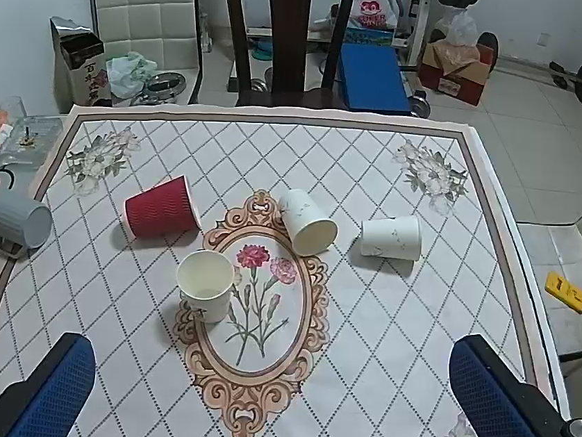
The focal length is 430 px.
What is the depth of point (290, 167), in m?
0.785
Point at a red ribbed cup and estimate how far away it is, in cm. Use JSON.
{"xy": [162, 206], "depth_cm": 63.1}
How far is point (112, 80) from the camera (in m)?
1.340
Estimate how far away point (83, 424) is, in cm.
47.7
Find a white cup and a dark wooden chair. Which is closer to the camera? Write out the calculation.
White cup: at (309, 222), depth ≈ 61.5 cm
Dark wooden chair: at (289, 20), depth ≈ 133.2 cm
Compare the depths: 61.5 < 133.2
Closer to the camera: white cup
